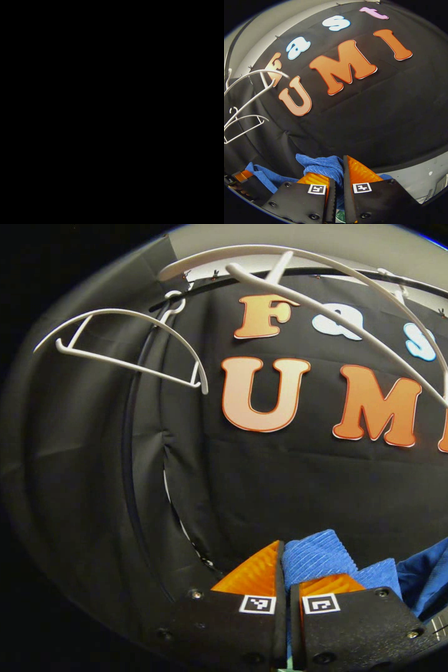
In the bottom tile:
How much distance lies between the spot at (x=355, y=403) and the blue ribbed garment at (x=321, y=557), point to point (inches)? No need to be exact. Format: JSON
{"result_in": 25}

Of the spot at (x=260, y=560) and the spot at (x=285, y=423), is the latter farther from the camera? Format: JSON
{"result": true}

How far into the scene is the spot at (x=414, y=549), counting from the camera (inches)? No need to be exact. Format: JSON
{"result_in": 19}

I need to know which is nearer the camera, the spot at (x=282, y=562) or the spot at (x=262, y=461). Format: JSON
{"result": "spot at (x=282, y=562)"}

From this vantage point, how far off is the blue ribbed garment at (x=321, y=557) (inches)? No need to be exact. Format: JSON
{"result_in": 4}

is the spot at (x=243, y=349) further away than 20 in from cam
Format: JSON
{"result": true}

If I'm looking through this camera, how far away is the spot at (x=355, y=403) (inches)? No need to be exact. Format: JSON
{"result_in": 22}

Judging from the image, how far is the spot at (x=260, y=560) from the spot at (x=262, y=461) (inches)? No need to be exact. Format: JSON
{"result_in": 24}

